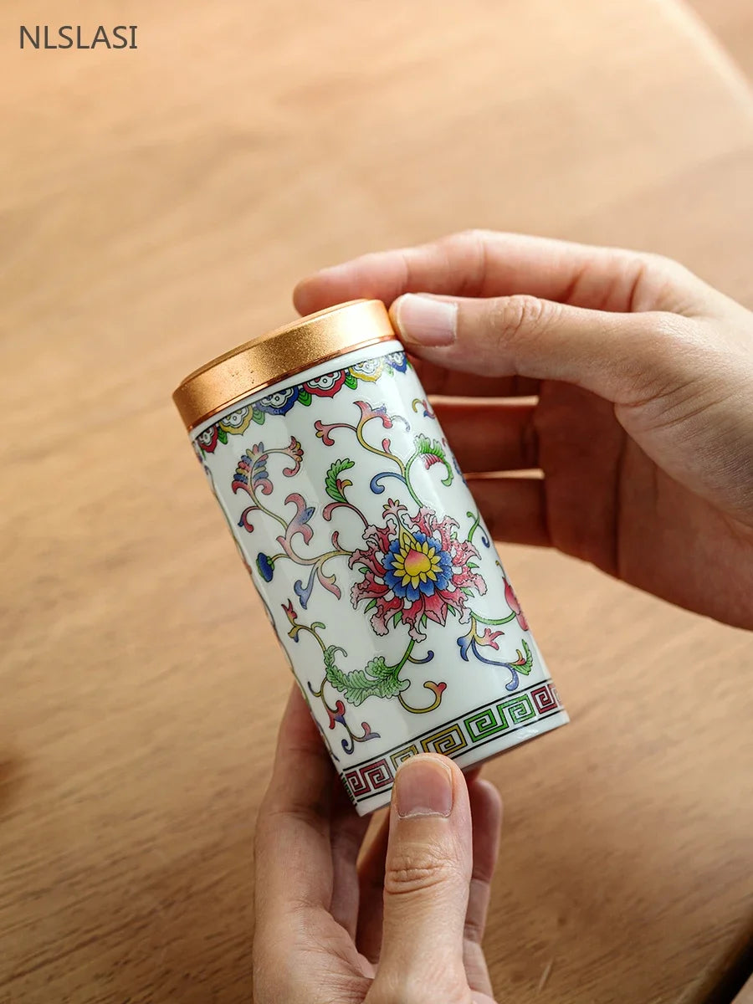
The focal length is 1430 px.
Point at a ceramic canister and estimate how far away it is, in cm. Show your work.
Location: (366, 549)
Edges: (270, 336), (467, 766)
Size in the image = sqrt((467 - 270)^2 + (766 - 336)^2) = 473 px
Real size ≈ 9.9 cm
Distance from the camera = focal length * real size / size in the image = 1430 * 9.9 / 473 = 29.9 cm
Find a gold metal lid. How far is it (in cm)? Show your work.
Location: (281, 356)
Edges: (175, 402), (386, 308)
Size in the image = sqrt((386 - 175)^2 + (402 - 308)^2) = 231 px
Real size ≈ 4.8 cm
Distance from the camera = focal length * real size / size in the image = 1430 * 4.8 / 231 = 29.7 cm
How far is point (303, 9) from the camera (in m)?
0.426
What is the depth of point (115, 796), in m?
0.350
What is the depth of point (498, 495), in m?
0.387
